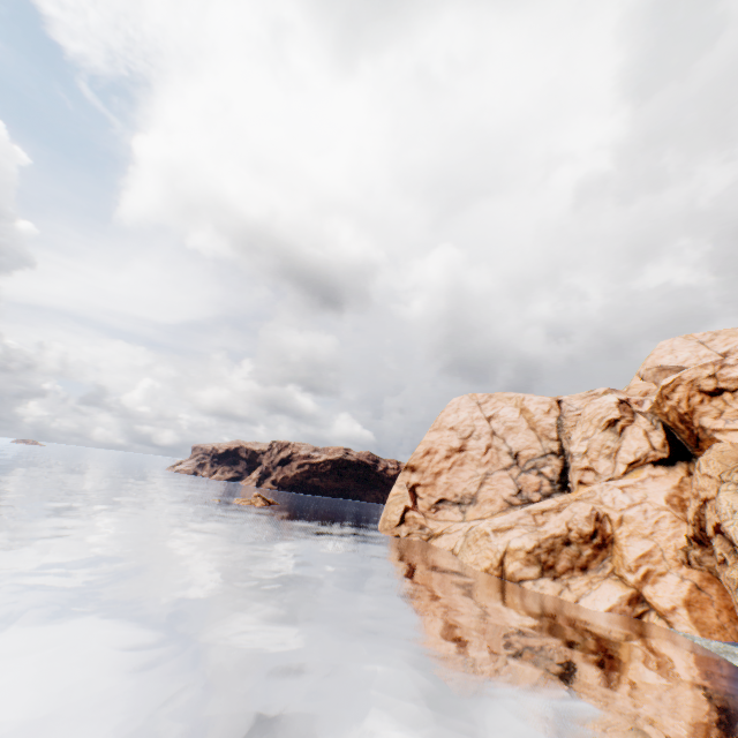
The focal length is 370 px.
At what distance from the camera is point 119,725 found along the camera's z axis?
37.9 feet

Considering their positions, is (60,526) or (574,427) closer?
(60,526)

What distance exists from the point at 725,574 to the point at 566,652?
44.4 ft

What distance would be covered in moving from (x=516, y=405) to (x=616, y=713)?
191 feet

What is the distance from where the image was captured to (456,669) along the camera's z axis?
17.7m

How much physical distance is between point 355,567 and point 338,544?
992 cm

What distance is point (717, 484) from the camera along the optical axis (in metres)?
28.6

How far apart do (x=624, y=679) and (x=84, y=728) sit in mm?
23491

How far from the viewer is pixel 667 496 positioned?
37.3m

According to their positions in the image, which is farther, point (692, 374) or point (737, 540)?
point (692, 374)

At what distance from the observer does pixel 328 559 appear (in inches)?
1411

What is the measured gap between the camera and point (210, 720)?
40.3 feet

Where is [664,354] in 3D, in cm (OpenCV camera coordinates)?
(5245, -256, 6544)

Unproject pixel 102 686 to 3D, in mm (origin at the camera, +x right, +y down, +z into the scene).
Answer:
(-9619, 11448, 13297)

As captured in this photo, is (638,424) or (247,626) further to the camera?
(638,424)

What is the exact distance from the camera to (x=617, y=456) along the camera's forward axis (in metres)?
45.6

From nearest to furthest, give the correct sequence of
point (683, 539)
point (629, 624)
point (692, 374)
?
point (629, 624) < point (683, 539) < point (692, 374)

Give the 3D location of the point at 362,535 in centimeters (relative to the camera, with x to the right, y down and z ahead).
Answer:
(-90, 2357, 5219)

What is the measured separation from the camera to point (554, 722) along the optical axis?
14547 millimetres

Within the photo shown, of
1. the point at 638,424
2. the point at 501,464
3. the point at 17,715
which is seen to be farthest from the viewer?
the point at 501,464

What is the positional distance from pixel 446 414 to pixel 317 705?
6496 cm

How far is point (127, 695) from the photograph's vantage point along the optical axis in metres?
13.0

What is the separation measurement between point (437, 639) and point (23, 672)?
18.6m
